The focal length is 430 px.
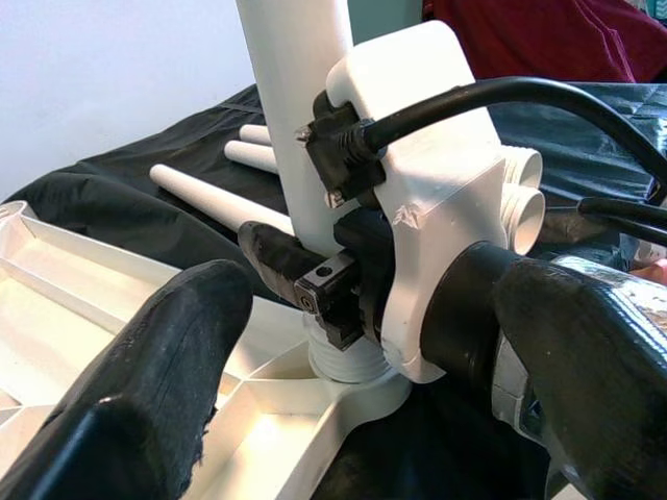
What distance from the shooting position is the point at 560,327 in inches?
2.96

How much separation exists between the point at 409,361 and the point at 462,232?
1.84 inches

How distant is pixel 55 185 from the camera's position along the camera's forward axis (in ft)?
1.519

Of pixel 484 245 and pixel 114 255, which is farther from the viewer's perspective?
pixel 114 255

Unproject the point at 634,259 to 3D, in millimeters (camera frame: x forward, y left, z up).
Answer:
(259, -181, -6)

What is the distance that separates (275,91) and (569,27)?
1.132 m

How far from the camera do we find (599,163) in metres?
0.358

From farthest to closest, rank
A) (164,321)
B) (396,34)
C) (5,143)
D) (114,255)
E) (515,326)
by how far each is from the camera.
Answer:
(5,143) → (114,255) → (396,34) → (515,326) → (164,321)

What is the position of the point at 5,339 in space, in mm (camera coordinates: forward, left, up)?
(280, 220, -59)

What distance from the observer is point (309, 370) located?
225mm

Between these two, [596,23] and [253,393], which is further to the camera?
[596,23]

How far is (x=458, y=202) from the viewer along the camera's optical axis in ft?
0.417

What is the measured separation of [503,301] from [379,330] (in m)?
0.059

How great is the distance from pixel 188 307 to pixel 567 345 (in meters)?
0.065

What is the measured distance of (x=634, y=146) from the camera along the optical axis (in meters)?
0.119

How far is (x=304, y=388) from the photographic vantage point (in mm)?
208

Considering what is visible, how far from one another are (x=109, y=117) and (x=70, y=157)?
3.33 inches

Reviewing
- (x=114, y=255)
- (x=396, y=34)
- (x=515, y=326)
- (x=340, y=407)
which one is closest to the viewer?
(x=515, y=326)

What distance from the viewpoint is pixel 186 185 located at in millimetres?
419

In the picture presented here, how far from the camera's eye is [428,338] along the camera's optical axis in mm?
138

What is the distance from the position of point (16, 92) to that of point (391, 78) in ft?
2.037

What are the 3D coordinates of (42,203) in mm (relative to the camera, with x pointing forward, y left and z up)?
(456, 319, 50)

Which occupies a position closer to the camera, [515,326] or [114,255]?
[515,326]
